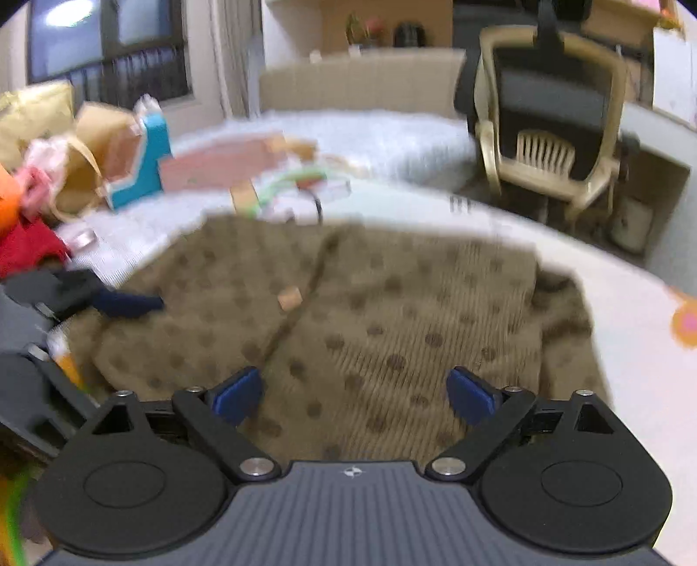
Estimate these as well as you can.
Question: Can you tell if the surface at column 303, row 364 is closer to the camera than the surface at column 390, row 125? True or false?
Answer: True.

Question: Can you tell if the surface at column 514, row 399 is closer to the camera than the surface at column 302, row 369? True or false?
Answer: True.

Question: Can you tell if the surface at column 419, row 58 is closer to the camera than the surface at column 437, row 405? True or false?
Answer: False.

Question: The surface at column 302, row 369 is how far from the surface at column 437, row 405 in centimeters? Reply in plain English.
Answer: It comes to 7.0 cm.

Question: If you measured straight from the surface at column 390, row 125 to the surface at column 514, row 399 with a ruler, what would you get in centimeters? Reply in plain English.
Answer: Around 113.7 cm, point to point.

